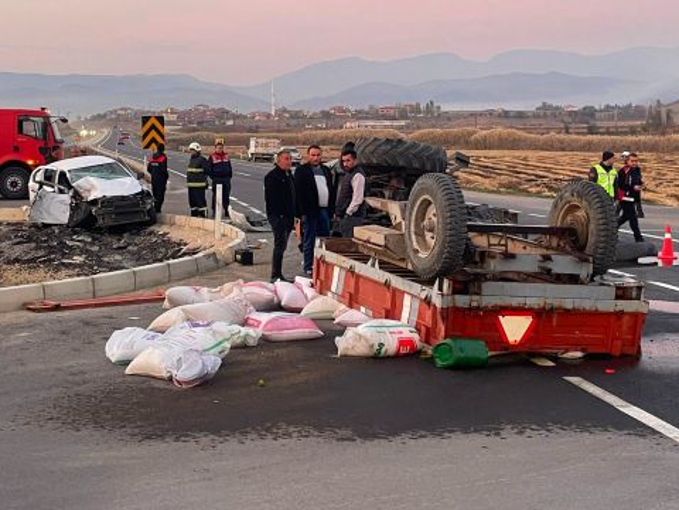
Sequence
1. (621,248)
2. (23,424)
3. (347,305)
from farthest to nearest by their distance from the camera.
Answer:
(621,248), (347,305), (23,424)

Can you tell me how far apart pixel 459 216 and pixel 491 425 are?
225 centimetres

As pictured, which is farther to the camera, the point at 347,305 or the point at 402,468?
the point at 347,305

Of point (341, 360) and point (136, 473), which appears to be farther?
point (341, 360)

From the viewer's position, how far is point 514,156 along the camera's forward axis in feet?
209

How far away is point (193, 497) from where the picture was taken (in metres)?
4.65

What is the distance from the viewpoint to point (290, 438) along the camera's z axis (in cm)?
564

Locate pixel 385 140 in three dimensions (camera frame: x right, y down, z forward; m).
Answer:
(0.56, -1.39, 11.52)

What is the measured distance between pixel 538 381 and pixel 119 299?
5.18 metres

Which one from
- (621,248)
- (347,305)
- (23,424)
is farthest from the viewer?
(621,248)

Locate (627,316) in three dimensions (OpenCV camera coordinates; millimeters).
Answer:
(2357, 504, 7710)

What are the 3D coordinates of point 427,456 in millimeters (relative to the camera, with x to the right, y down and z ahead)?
(498, 1136, 5303)

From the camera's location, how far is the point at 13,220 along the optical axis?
72.0 ft

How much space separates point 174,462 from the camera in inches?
205

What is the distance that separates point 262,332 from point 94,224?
38.0ft

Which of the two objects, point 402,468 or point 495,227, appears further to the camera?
point 495,227

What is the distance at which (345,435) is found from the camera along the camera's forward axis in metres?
5.69

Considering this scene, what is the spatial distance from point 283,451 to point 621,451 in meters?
1.95

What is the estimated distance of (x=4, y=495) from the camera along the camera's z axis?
15.4 feet

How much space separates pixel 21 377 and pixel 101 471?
2392 mm

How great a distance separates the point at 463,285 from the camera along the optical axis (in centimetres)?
753

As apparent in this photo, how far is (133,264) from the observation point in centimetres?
1589

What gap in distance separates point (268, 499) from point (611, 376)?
11.8ft
